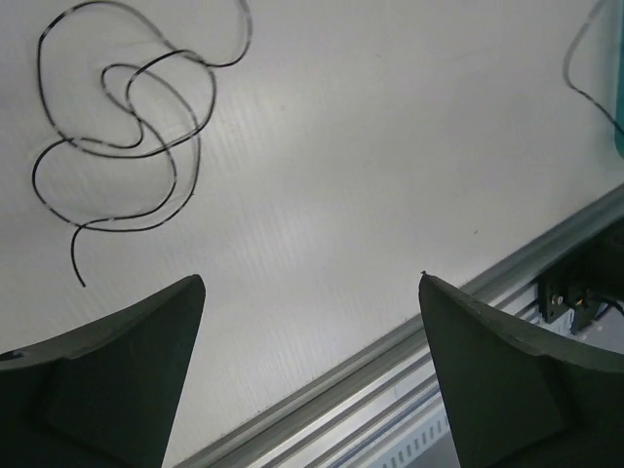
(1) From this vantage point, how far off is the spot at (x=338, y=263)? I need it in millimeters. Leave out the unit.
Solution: 300
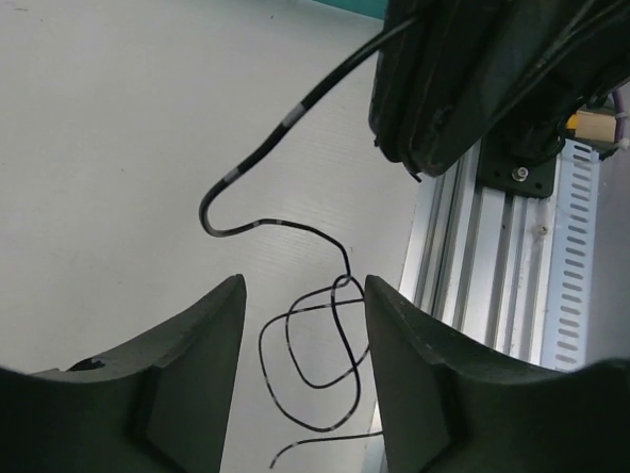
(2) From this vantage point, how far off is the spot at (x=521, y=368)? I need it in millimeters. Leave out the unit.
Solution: 71
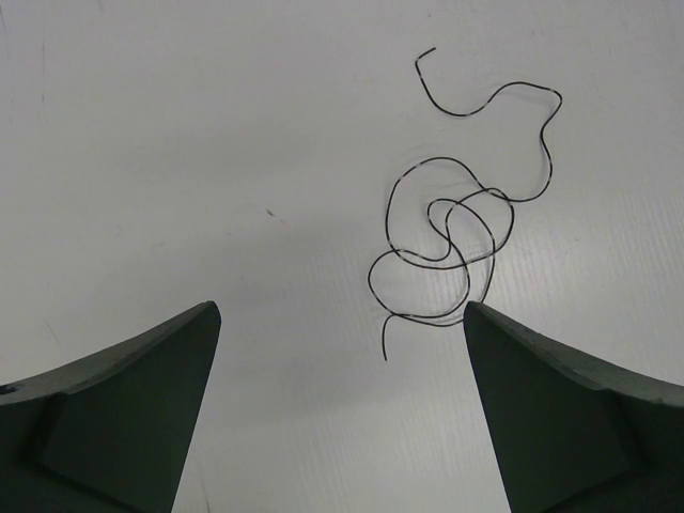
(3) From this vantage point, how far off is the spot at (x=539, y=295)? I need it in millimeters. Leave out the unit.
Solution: 283
